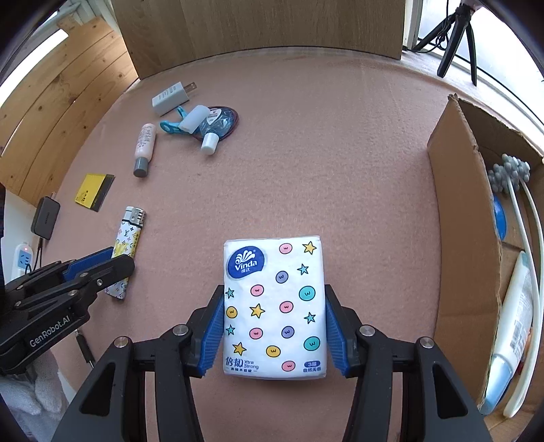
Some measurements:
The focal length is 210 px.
- the spot at [133, 352] distance to camera: 6.1 centimetres
- estimated depth of the spot at [245, 375]: 8.7 centimetres
- the Vinda tissue pack seen at [274, 306]-the spot at [318, 177] closer to camera: The Vinda tissue pack seen at [274, 306]
- d(the spot at [112, 332], the Vinda tissue pack seen at [274, 306]): 15.8 centimetres
